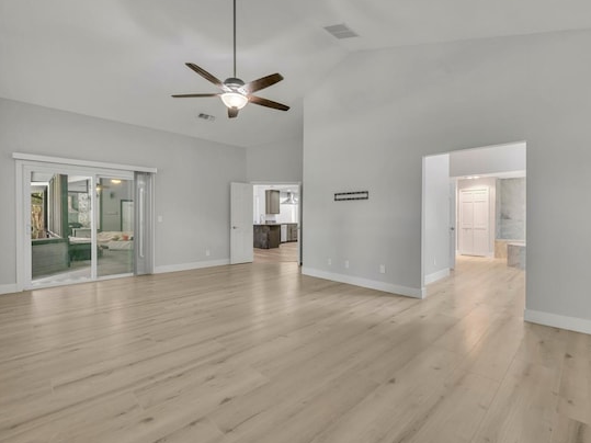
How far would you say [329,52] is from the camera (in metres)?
5.28

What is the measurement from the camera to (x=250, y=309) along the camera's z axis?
435 centimetres

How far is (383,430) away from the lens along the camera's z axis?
1.86 m

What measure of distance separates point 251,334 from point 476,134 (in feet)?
12.4

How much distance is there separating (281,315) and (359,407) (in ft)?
6.81

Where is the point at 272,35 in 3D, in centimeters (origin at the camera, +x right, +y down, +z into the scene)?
(-32, -269, 452)

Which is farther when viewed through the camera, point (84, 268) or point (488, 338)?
point (84, 268)

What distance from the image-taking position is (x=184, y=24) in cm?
412

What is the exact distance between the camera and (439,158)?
6.14 meters

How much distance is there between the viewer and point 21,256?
554cm

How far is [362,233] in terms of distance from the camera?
549cm

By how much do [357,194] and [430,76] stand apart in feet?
7.06

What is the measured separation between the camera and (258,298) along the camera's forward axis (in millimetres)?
4912

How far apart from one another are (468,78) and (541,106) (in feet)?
3.27

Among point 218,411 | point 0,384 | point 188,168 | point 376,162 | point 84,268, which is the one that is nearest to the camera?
point 218,411

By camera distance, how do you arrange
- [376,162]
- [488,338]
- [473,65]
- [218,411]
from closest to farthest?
1. [218,411]
2. [488,338]
3. [473,65]
4. [376,162]

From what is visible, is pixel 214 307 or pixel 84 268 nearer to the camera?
pixel 214 307

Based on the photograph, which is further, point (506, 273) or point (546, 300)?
point (506, 273)

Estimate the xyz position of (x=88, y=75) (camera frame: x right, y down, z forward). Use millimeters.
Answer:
(-3224, -2292, 5070)

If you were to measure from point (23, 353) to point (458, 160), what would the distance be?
925 cm

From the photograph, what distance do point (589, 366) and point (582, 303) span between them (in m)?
1.04

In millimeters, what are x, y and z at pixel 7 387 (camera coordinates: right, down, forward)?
(-2158, 1248, 2508)

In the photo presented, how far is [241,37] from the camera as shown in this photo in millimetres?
4466
